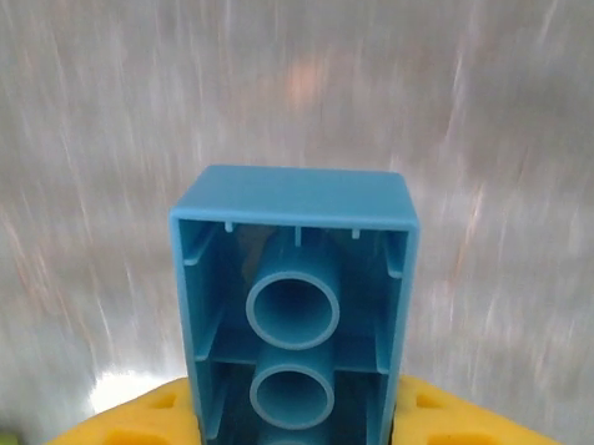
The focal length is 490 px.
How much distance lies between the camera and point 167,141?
0.208 metres

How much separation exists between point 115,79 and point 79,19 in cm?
3.1

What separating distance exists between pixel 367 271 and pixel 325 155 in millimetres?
125

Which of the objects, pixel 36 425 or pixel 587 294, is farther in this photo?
pixel 36 425

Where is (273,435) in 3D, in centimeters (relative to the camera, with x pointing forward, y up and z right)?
(8.0, -3.5, -0.4)

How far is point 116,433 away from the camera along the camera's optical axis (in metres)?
0.069

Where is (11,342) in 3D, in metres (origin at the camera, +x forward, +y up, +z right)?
(0.224, -0.055, -0.131)

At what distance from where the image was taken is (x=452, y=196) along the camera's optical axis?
19.3 centimetres

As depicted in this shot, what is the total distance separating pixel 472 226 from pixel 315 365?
0.139 meters

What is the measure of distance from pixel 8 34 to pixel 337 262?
214 mm

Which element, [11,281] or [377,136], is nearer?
[377,136]

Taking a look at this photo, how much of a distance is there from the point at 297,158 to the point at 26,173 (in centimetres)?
12.3

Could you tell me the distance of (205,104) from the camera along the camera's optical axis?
0.205 metres

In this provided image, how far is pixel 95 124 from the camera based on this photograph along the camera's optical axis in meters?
0.213

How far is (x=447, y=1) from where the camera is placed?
7.44 inches

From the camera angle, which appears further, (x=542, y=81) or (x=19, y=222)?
(x=19, y=222)

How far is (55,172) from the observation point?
8.53 inches

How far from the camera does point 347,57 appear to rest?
196 millimetres

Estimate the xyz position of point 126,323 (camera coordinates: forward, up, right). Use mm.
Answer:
(216, -45, -75)

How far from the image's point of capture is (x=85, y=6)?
21.0cm

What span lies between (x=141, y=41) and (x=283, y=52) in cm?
6.2
